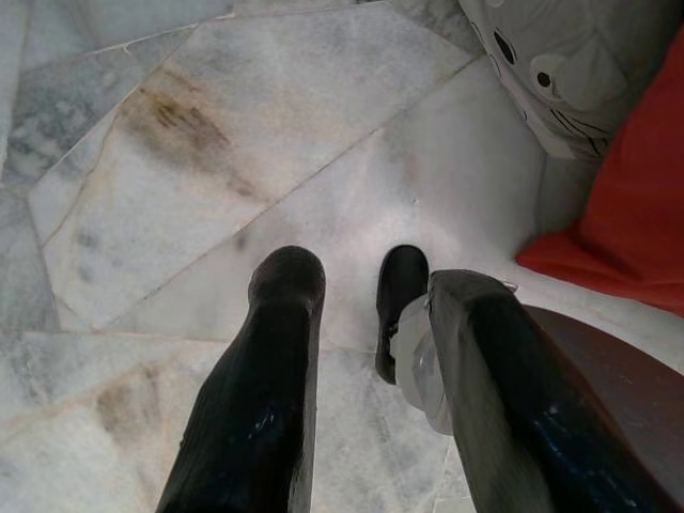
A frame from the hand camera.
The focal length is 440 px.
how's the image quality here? It's a bit soft and grainy, with fairly dim, uneven light.
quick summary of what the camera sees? Two dark gripper fingers point down at a marble floor, with a small black object and a whitish translucent item near the right finger, plus red fabric and a light grey item with a cartoon face at the right.
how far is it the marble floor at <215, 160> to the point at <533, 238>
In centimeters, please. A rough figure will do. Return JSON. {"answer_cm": 46}
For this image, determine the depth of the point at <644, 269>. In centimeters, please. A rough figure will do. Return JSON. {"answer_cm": 39}
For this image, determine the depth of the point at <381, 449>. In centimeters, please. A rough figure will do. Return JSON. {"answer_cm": 62}
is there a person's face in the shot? No, there's no person's face in view, only a cartoon one printed on a light grey item.
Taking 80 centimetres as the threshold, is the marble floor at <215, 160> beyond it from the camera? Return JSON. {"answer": false}
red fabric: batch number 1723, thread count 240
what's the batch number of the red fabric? The red fabric's batch number is 1723.
